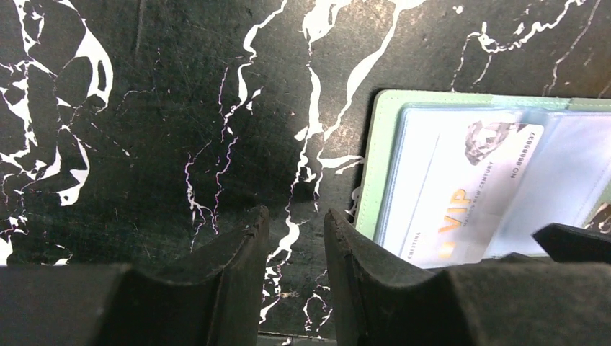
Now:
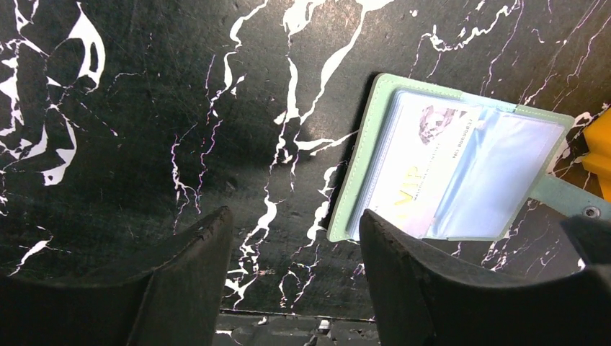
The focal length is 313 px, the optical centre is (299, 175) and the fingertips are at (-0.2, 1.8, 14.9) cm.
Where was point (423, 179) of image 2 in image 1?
[473, 202]
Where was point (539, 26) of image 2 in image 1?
out of view
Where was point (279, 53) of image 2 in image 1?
[299, 63]
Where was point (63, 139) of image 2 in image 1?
[76, 160]
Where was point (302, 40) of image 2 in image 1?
[325, 47]
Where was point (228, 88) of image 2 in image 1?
[243, 103]
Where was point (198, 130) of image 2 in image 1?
[212, 148]
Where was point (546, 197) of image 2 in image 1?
out of view
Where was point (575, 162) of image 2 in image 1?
out of view
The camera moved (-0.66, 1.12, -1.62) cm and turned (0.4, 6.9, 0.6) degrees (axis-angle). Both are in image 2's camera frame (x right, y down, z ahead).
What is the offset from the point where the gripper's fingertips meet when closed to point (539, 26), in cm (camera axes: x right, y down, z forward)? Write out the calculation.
Same point in image 1: out of view, so can't triangulate
Estimated depth ≈ 17.3 cm
Right of the camera ≈ 13.5 cm
Down from the camera ≈ -8.4 cm
From the fingertips = (right, down, depth) − fingertips = (13.5, -8.4, 17.3) − (-0.2, 1.8, 14.9) = (13.7, -10.2, 2.4) cm
Is that point where the fingertips would close? no
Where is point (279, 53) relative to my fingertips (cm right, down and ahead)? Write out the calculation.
Same point in image 1: (299, 63)
Lens distortion: small
With the camera's turn undone = (299, 63) rotated by (-0.4, -6.9, -0.6) degrees = (260, 65)
Shift in x = 260 − 279 = -19 px
Pixels from centre = 260 − 299 = -39 px
Depth = (focal length × move right − pixels from centre × move ahead) ÷ shift = (313 × (-0.66) − (-39) × (-1.62)) ÷ (-19) = (-206.58 − 63.18) ÷ (-19) = -269.76 ÷ (-19) = 14.2 cm
Right of the camera = (x − centre x) × depth ÷ focal length = (279 − 299) × 14.2 ÷ 313 = -0.9 cm
Down from the camera = (y − centre y) × depth ÷ focal length = (53 − 175) × 14.2 ÷ 313 = -5.5 cm
From the fingertips = (right, down, depth) − fingertips = (-0.9, -5.5, 14.2) − (-0.2, 1.8, 14.9) = (-0.7, -7.3, -0.7) cm
Is that point where the fingertips would close? no
